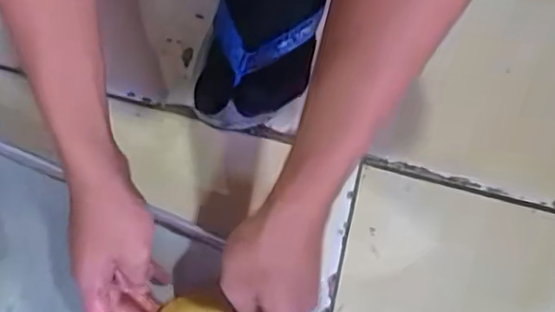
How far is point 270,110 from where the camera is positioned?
0.555 metres

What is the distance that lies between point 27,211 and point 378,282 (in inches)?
12.48

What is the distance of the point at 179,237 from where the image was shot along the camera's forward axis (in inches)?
19.96

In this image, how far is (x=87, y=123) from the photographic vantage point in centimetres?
37.2

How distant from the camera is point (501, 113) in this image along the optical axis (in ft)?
2.361

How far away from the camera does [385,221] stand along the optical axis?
21.75 inches

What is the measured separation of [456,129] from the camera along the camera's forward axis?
0.730 metres

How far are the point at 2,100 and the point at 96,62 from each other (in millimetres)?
230

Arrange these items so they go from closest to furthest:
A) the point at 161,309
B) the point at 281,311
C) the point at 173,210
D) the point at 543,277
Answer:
the point at 281,311, the point at 161,309, the point at 173,210, the point at 543,277

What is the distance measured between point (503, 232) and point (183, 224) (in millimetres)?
287

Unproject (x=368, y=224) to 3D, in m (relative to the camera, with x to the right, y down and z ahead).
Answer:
(0.076, 0.063, 0.545)

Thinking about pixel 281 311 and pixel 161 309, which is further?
pixel 161 309

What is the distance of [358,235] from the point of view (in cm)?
53.9

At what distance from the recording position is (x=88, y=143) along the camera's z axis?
0.374 metres

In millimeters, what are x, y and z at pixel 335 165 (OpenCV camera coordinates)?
(31, 7, 359)

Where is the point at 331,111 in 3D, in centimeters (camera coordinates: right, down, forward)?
(2.8, -2.4, 35.2)

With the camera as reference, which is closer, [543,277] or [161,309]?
[161,309]

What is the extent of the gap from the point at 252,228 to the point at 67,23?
173 mm

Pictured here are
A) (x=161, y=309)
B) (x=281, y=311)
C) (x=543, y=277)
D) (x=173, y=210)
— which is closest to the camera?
(x=281, y=311)

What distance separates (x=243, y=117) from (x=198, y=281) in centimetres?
15.8

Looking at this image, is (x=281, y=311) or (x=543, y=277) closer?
(x=281, y=311)

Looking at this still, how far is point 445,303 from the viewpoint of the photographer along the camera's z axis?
0.542m

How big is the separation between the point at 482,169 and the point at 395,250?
0.692 ft
